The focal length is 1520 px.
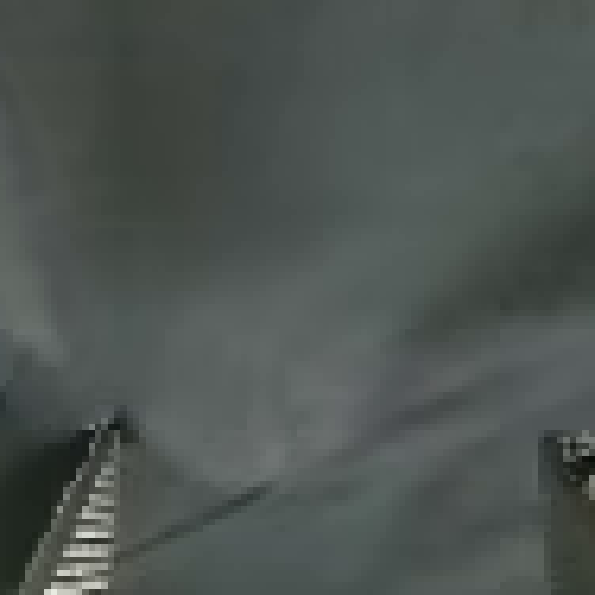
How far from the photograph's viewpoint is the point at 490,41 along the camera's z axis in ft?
0.633

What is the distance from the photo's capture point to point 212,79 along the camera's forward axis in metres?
0.186

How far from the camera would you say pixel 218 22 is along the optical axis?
0.182 meters

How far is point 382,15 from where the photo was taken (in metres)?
0.187
